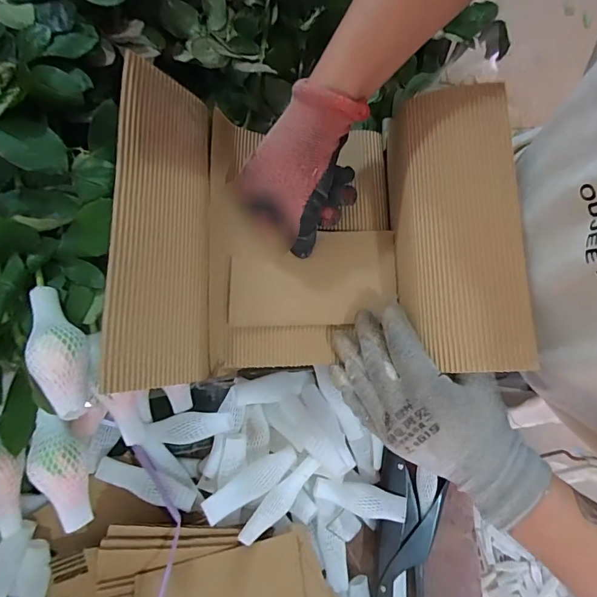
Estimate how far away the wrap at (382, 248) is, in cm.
30.7
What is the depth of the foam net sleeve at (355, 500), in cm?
39.8
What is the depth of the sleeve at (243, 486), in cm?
37.8
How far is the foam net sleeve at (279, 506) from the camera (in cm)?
37.6
